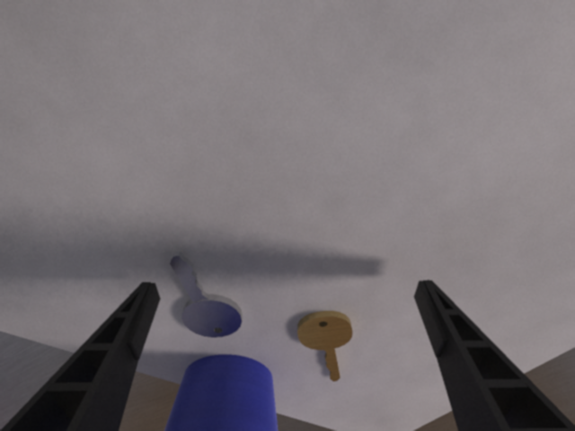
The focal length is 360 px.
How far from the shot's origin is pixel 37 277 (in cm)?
14.5

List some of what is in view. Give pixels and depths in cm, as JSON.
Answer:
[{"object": "key", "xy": [204, 305], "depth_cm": 15.2}]

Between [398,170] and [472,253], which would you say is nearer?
[398,170]

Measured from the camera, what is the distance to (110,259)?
0.139 m

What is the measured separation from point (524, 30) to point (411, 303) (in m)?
0.109

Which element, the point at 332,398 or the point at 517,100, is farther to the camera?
the point at 332,398

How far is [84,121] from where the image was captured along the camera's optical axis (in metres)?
0.106

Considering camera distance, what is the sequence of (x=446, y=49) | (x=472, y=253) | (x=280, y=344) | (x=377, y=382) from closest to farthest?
(x=446, y=49), (x=472, y=253), (x=280, y=344), (x=377, y=382)

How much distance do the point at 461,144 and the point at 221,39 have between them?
0.255ft

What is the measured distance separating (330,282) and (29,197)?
0.114m

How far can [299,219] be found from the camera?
0.129 m

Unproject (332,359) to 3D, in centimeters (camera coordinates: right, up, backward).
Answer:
(2.3, -7.2, -17.8)

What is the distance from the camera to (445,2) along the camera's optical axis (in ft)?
0.292

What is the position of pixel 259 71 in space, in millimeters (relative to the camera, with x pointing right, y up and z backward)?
(-8, 40, -98)

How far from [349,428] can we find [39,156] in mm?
230

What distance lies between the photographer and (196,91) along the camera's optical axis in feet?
0.332

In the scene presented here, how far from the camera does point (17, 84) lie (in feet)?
0.326

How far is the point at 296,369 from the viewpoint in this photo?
18.9cm
